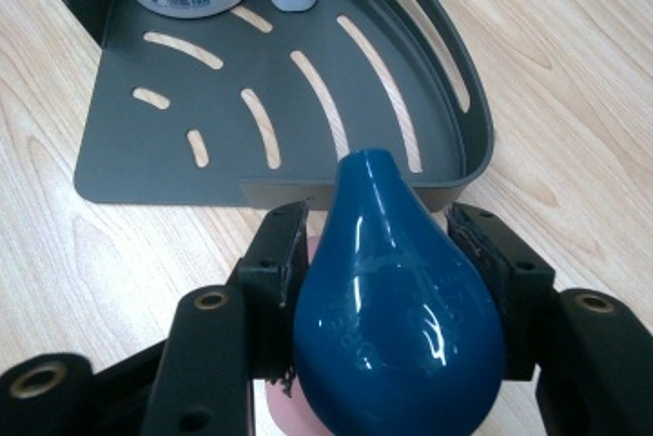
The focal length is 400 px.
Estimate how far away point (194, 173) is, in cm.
22.3
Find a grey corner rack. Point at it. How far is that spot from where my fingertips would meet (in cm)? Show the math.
Where the fingertips would meet: at (369, 240), depth: about 11.2 cm
Grey corner rack: at (140, 168), depth: about 22.3 cm
Ahead = object depth - fingertip depth = 22.3 - 11.2 = 11.1 cm
Right of the fingertips: about -12.1 cm
Down from the fingertips: about -3.4 cm
Distance = sqrt(ahead^2 + right^2 + down^2) = sqrt(11.1^2 + (-12.1)^2 + (-3.4)^2) = 16.8 cm
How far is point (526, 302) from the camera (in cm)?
7.4
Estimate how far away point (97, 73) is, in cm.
23.9
